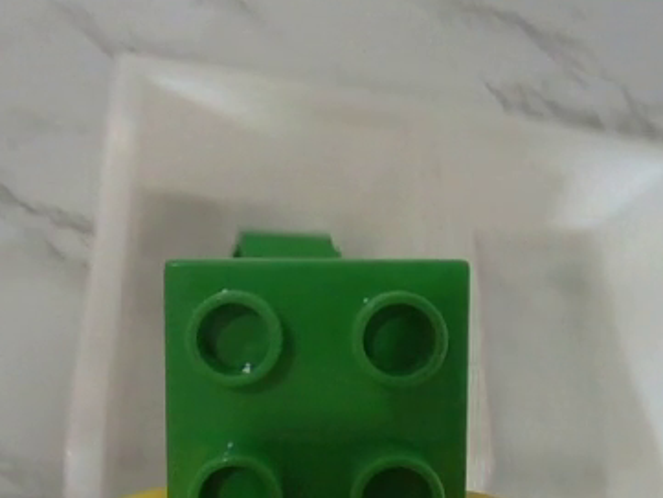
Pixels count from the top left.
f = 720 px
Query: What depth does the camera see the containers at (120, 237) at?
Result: 0.230 meters
